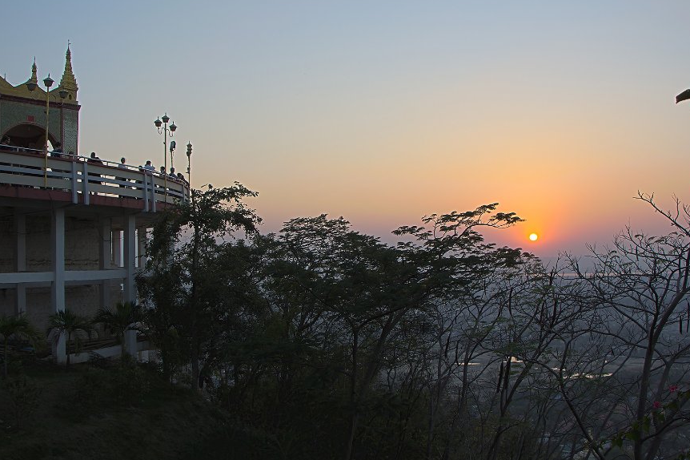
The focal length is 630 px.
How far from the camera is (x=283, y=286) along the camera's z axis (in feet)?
41.6

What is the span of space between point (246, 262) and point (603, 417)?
9.47 m

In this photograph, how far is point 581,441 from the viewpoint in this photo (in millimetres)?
13098

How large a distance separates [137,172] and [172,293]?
4.08 meters

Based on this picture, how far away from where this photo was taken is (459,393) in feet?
45.0

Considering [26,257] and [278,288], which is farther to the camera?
[26,257]

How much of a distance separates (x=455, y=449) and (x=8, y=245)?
14.0m

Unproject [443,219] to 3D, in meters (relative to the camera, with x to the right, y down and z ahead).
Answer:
(1.84, -0.20, 11.74)

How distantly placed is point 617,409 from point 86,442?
12.3 meters

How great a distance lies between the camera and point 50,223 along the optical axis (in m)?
19.3

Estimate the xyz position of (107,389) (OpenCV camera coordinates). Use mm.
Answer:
(-5553, 3736, 14555)

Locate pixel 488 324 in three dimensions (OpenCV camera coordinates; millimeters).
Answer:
(2877, 1902, 12645)

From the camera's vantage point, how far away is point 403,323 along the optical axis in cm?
1297

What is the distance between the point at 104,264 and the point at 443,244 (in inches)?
512

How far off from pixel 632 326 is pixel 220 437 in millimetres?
9343

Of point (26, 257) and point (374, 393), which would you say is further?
point (26, 257)

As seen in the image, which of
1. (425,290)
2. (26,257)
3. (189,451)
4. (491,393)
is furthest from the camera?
(26,257)

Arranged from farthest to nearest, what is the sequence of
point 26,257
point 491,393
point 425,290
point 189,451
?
point 26,257
point 491,393
point 189,451
point 425,290

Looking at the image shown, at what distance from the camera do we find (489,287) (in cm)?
1336

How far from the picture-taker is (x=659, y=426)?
27.0 feet

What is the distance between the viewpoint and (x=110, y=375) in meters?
14.8

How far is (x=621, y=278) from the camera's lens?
9.48 meters

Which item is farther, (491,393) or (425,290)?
(491,393)
